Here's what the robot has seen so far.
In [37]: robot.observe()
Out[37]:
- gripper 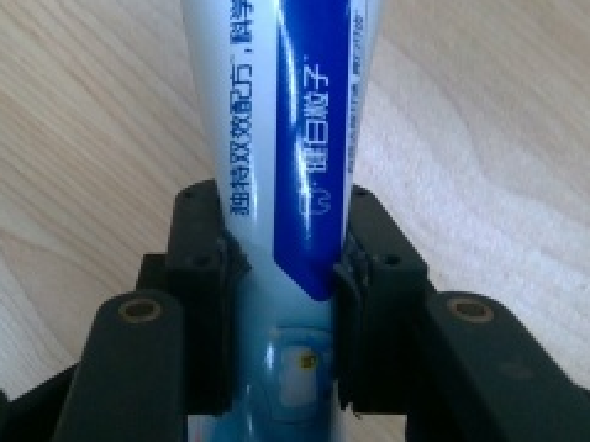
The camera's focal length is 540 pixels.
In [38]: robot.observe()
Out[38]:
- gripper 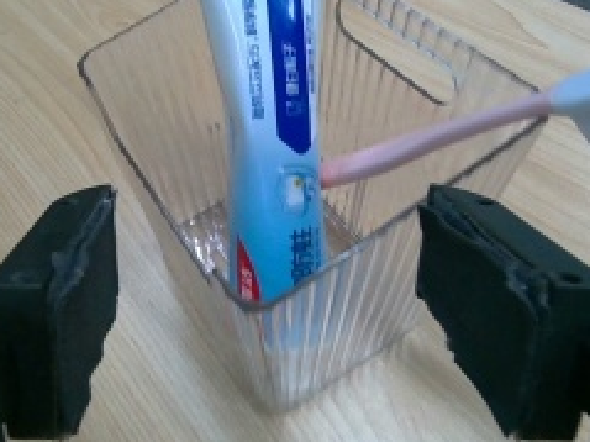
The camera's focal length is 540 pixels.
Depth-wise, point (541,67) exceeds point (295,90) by 156 millimeters.
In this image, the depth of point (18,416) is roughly 68 millimeters.
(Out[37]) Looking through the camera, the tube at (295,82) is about 73 millimeters away.
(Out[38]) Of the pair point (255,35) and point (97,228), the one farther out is point (255,35).
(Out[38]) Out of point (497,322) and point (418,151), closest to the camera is point (497,322).
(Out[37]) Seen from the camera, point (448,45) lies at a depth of 177 millimeters.
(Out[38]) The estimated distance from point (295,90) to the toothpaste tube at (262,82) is 10 millimeters.
